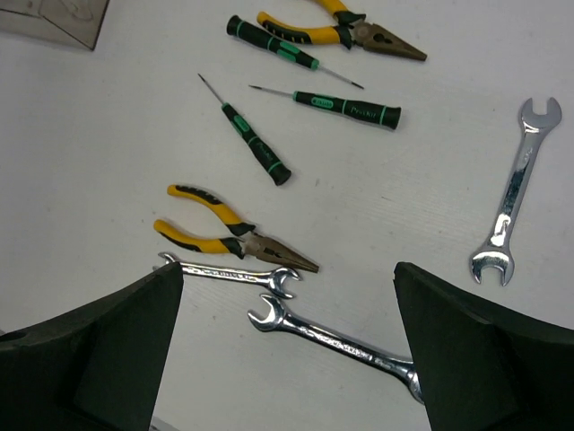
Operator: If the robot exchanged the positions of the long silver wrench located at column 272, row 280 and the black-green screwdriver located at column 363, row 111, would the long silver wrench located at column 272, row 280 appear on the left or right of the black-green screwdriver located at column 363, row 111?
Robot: right
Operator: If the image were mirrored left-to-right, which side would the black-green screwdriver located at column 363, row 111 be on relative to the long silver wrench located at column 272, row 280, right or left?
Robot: left
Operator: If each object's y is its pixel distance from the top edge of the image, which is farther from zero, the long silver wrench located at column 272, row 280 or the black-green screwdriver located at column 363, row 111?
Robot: the long silver wrench
